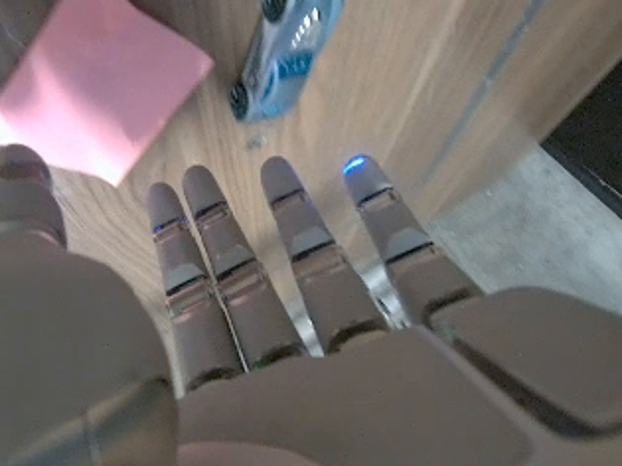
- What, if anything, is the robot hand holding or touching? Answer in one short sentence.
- The hand doesn't appear to be holding anything.
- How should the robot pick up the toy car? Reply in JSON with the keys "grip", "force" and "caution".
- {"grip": "pinch the body from both sides", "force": "light to moderate", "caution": "it may roll on its wheels if pushed"}
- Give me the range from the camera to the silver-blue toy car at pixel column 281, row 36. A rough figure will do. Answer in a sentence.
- The distance between the lens and the silver-blue toy car at pixel column 281, row 36 is 7 inches.
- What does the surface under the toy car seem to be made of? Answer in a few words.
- Wood or wood-look laminate
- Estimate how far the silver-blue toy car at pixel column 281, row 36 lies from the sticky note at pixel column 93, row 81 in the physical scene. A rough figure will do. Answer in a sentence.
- The direct distance between the sticky note at pixel column 93, row 81 and the silver-blue toy car at pixel column 281, row 36 works out to 3 inches.
